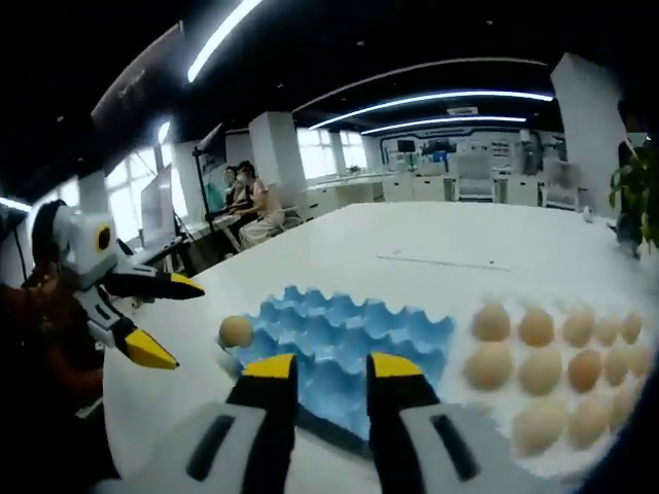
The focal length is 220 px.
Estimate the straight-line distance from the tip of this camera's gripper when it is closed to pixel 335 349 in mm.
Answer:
59

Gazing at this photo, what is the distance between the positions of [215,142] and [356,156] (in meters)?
5.443

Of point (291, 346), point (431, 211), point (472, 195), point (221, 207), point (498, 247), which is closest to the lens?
point (291, 346)

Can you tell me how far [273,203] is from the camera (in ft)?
7.633

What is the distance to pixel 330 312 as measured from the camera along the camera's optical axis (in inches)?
9.89

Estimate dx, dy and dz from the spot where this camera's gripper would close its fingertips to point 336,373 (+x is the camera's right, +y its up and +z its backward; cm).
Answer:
(-0.8, -4.3, -3.3)

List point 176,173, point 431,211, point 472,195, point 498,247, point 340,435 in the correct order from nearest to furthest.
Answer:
point 340,435, point 498,247, point 431,211, point 472,195, point 176,173

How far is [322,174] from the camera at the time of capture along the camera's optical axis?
5718 mm

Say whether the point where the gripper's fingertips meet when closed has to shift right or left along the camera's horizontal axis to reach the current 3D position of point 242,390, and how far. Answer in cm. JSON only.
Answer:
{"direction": "left", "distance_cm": 4.5}

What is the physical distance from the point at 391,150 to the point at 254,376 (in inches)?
278.38

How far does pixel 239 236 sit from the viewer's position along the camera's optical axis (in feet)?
7.113

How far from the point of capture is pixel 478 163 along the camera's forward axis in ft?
5.743

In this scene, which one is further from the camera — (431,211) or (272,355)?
(431,211)

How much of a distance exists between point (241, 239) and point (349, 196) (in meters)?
1.874

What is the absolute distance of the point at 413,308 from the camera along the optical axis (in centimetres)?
21.3

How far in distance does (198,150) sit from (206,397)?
1923mm

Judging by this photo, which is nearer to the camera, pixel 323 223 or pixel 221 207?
pixel 323 223

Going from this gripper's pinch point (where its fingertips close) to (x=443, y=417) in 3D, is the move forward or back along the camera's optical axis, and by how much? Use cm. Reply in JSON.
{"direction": "back", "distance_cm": 8.2}

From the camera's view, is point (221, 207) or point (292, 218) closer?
point (221, 207)

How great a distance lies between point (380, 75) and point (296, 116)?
2471mm

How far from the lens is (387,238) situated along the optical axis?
0.536 m

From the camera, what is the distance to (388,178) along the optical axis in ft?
8.289

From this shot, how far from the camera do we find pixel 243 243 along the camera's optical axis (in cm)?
211.3

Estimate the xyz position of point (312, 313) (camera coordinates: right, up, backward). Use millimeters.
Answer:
(-22, -65, -233)

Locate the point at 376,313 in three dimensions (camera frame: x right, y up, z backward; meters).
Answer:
(0.049, -0.065, -0.231)

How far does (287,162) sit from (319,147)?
2.018m

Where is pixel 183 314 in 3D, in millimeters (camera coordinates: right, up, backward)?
(-295, -118, -343)
